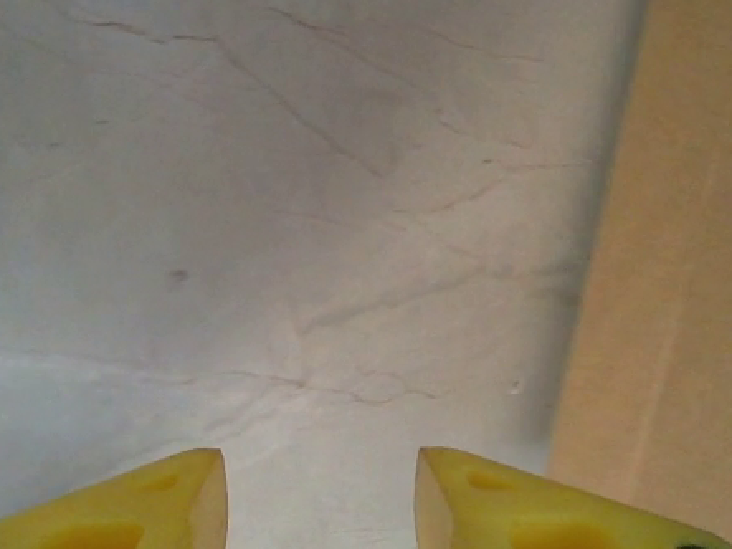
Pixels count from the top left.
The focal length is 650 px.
Am I right that the spot at 531,207 is closer to the camera than the spot at 20,28, or not? Reply YES or NO. NO
Tell me if the spot at 5,212 is farther away than the spot at 594,258. Reply YES or NO. NO
Find out if the spot at 379,422 is farther than 10 cm from the camera
Reply YES or NO. YES
How far is the spot at 594,258 from the spot at 5,212 (cm)? 17.6
Can you tell if the spot at 379,415 is more than 14 cm away from the camera? Reply YES or NO. YES
